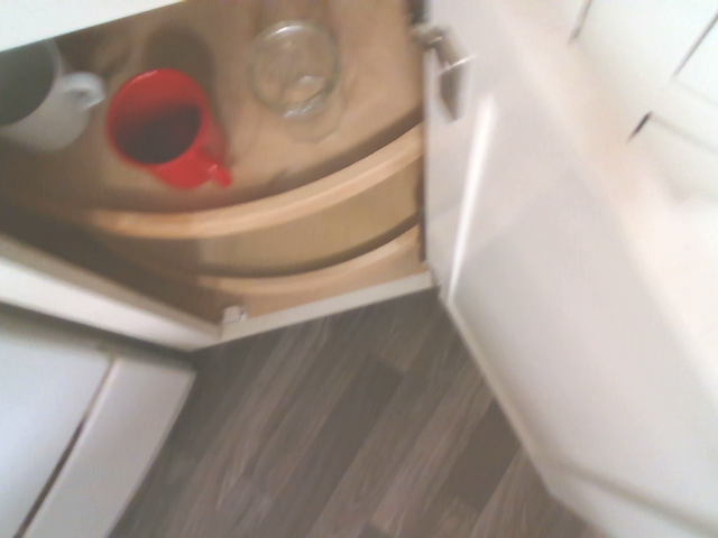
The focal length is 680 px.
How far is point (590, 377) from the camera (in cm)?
38.4
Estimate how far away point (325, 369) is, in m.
1.04
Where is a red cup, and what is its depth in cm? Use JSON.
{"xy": [163, 129], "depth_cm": 66.1}
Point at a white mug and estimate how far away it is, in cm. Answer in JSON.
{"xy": [46, 101], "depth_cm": 59.5}
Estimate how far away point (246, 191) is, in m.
0.64
